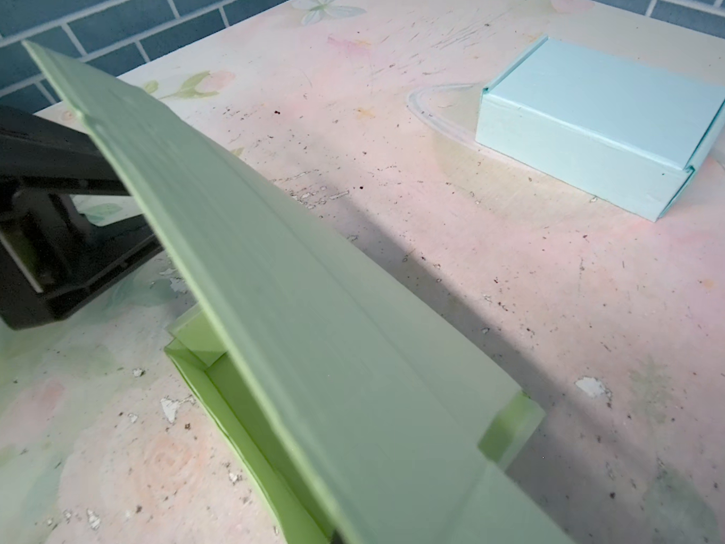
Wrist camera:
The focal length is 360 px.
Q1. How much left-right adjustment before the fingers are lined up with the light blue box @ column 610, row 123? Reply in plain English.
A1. Something like 0.160 metres right.

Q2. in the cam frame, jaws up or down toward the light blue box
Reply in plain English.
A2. Go up.

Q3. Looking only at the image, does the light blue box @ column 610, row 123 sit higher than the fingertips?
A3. Yes.

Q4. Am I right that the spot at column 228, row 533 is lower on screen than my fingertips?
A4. Yes.

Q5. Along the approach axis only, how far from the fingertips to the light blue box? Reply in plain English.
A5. Looks like 0.205 metres.

